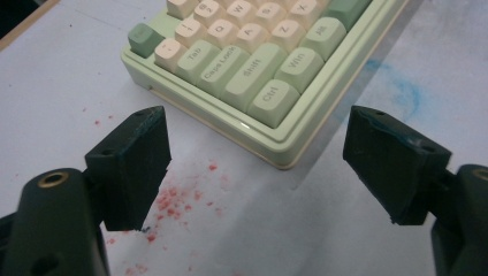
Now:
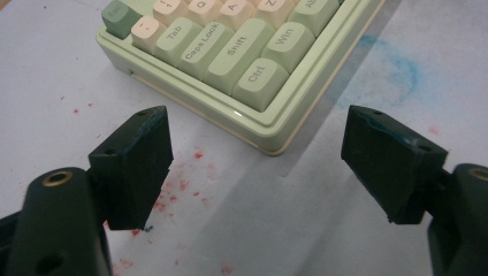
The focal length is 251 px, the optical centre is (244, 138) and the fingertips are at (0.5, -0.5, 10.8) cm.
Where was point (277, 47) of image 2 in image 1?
[290, 70]
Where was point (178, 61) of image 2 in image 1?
[197, 80]
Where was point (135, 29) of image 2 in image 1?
[158, 49]
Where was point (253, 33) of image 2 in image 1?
[268, 57]
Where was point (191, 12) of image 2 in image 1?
[210, 35]
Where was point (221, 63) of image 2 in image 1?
[237, 83]
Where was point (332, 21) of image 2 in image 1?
[340, 47]
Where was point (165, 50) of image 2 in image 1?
[185, 69]
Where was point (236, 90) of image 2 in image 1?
[251, 108]
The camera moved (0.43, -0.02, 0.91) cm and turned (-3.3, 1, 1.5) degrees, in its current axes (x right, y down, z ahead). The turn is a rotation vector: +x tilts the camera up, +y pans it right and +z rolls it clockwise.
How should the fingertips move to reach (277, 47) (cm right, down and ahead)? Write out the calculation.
Match in image 1: (290, 70)
Lens distortion: small
Corrected for the turn = (290, 70) rotated by (3.3, -1, -1.5) degrees = (284, 53)
Parallax in x = 284 - 277 = 7 px, too small to triangulate
Depth by eye: about 11.4 cm
Right of the camera = (x - centre x) * depth / focal length = (277 - 244) * 11.4 / 251 = 1.5 cm
Down from the camera = (y - centre y) * depth / focal length = (47 - 138) * 11.4 / 251 = -4.1 cm
Offset = (right, down, depth) - fingertips = (1.5, -4.1, 11.4) - (0.5, -0.5, 10.8) = (1.0, -3.6, 0.6) cm
Between the fingers? no
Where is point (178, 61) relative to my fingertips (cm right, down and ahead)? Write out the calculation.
Match in image 1: (197, 80)
Lens distortion: small
Corrected for the turn = (197, 80) rotated by (3.3, -1, -1.5) degrees = (190, 66)
Parallax in x = 190 - 178 = 12 px
Pixels from centre = 190 - 244 = -54 px
Depth = (focal length * move right - pixels from centre * move ahead) / parallax = (251 * 0.43 - (-54) * 0.91) / 12 = (107.93 - (-49.14)) / 12 = 157.07 / 12 = 13.1 cm
Right of the camera = (x - centre x) * depth / focal length = (178 - 244) * 13.1 / 251 = -3.4 cm
Down from the camera = (y - centre y) * depth / focal length = (61 - 138) * 13.1 / 251 = -4.0 cm
Offset = (right, down, depth) - fingertips = (-3.4, -4.0, 13.1) - (0.5, -0.5, 10.8) = (-3.9, -3.5, 2.3) cm
Between the fingers? no
